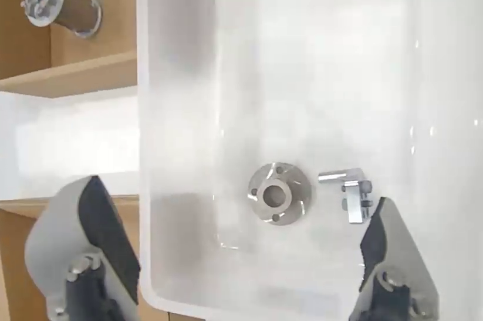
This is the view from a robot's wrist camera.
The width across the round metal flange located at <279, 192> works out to 5 centimeters.
